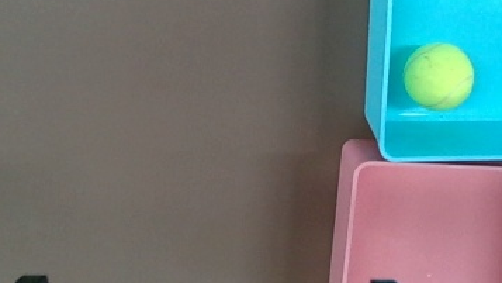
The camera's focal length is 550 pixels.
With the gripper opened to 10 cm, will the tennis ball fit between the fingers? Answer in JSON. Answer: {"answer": true}
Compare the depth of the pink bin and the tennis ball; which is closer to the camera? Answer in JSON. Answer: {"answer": "tennis ball"}
